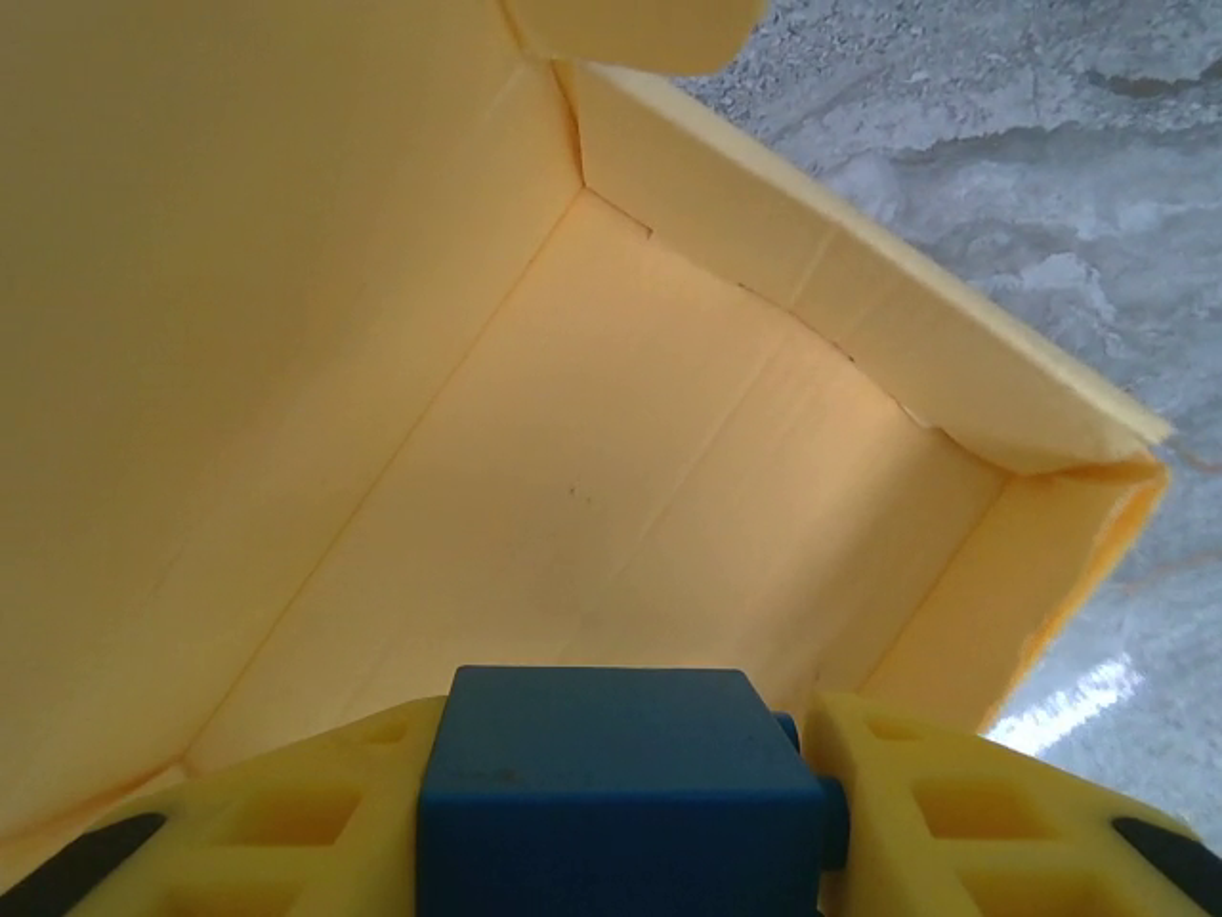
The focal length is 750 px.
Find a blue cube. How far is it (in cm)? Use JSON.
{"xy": [587, 791], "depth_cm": 6.7}
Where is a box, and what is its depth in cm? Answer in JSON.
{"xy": [434, 352], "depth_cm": 13.6}
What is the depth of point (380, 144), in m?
0.089
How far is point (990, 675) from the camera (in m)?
0.109
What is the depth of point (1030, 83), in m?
0.146
